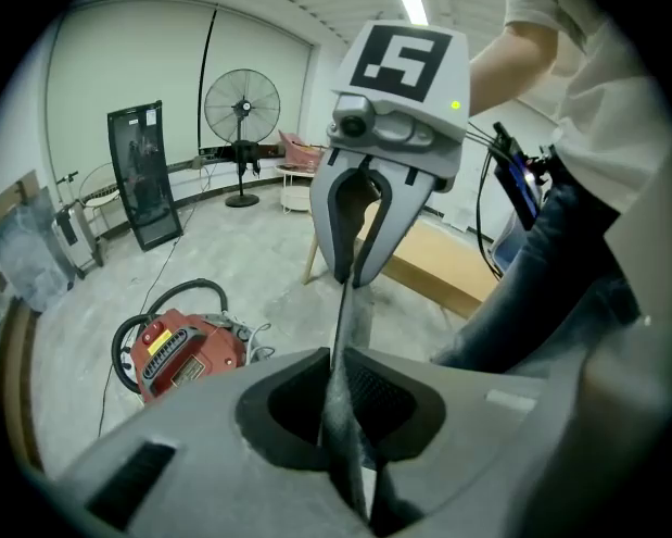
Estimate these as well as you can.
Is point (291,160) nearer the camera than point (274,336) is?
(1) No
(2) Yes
1
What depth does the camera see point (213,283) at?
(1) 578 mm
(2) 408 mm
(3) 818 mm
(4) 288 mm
3
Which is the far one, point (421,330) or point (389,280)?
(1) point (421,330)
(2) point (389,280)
2
